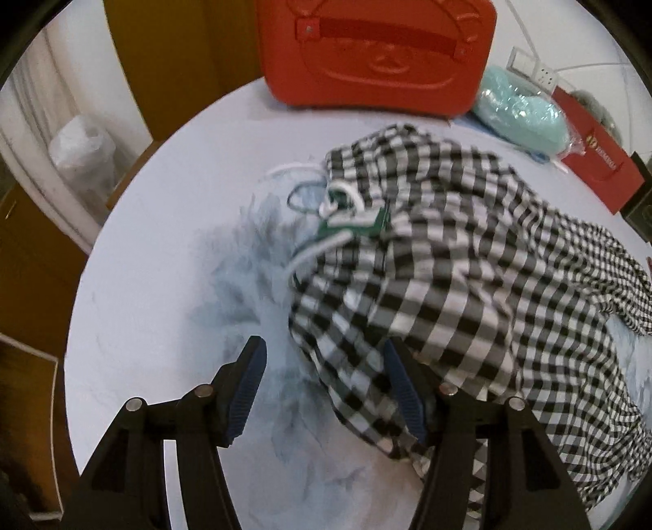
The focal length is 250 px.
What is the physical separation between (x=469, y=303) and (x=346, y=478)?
134 mm

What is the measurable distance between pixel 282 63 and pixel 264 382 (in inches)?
12.70

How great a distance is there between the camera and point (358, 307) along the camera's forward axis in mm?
139

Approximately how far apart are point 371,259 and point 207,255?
0.442 feet

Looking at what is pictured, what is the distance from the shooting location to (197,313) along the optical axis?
174mm

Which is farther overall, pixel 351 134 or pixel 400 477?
pixel 351 134

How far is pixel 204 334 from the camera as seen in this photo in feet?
0.548

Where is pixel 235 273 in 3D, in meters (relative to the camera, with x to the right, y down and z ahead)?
(-0.068, -0.002, 0.188)

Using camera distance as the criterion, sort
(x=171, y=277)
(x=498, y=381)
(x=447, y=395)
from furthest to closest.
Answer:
(x=171, y=277), (x=498, y=381), (x=447, y=395)

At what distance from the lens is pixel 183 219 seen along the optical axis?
0.212 m

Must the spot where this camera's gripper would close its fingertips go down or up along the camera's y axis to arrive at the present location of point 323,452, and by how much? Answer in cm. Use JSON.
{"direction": "down", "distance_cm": 8.0}

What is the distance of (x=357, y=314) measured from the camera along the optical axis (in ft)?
0.452

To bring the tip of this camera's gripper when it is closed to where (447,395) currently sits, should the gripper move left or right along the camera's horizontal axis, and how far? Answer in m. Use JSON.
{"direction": "right", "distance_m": 0.042}

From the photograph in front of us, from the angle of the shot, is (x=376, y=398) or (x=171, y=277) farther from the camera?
(x=171, y=277)

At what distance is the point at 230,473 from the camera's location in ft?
0.408

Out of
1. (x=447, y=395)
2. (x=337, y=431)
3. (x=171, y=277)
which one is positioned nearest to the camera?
(x=447, y=395)

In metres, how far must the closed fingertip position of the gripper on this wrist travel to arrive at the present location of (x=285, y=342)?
0.045

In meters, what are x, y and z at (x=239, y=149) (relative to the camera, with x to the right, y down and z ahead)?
(-0.097, -0.148, 0.256)

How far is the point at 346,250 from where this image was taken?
0.156m

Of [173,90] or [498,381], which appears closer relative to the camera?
[498,381]

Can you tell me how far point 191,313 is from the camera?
0.173 meters

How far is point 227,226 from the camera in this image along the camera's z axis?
8.15 inches

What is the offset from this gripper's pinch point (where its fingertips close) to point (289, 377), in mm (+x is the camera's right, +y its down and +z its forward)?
(-22, 32, 26)

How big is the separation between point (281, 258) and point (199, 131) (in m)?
0.254

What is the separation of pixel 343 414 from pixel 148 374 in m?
0.151

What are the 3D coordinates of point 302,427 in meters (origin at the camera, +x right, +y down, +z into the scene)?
(-0.013, 0.098, 0.142)

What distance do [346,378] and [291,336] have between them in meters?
0.054
